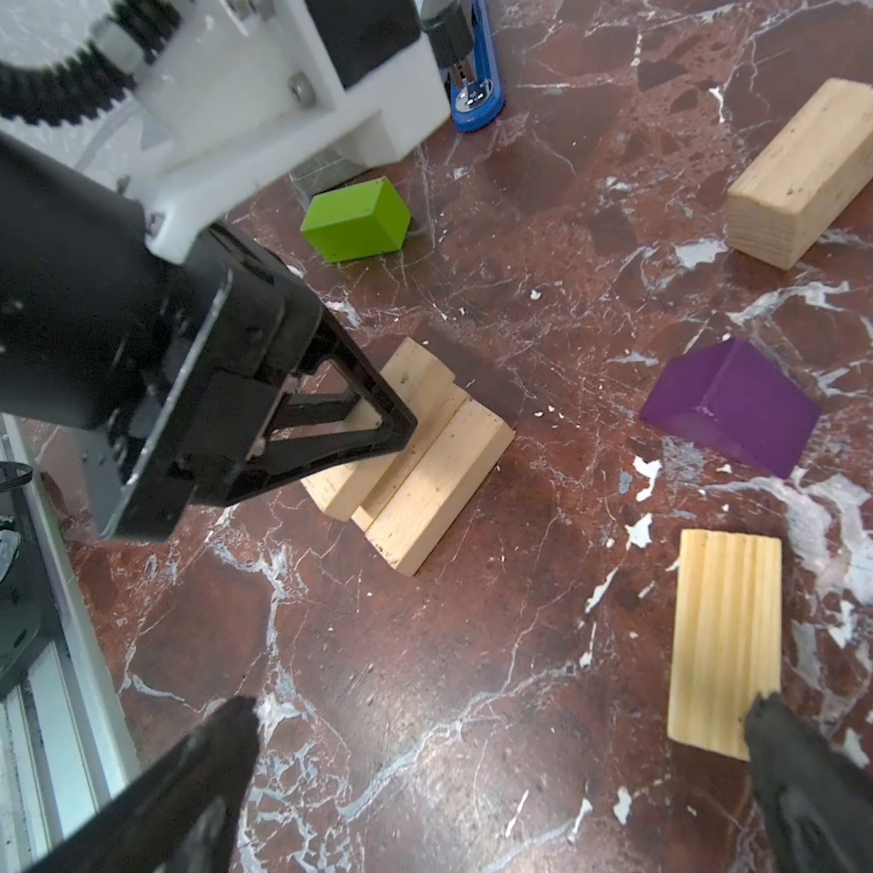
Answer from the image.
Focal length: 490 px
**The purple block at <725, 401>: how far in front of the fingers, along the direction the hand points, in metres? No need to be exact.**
0.09

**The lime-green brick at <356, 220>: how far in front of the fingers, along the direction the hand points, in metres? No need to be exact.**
0.26

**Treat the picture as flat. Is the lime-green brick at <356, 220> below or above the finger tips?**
above

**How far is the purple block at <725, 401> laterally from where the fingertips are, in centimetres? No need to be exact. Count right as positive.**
8

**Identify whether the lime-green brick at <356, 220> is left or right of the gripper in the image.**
left

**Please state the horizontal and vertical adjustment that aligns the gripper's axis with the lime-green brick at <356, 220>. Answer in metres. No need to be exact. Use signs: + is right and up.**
[-0.08, 0.06]

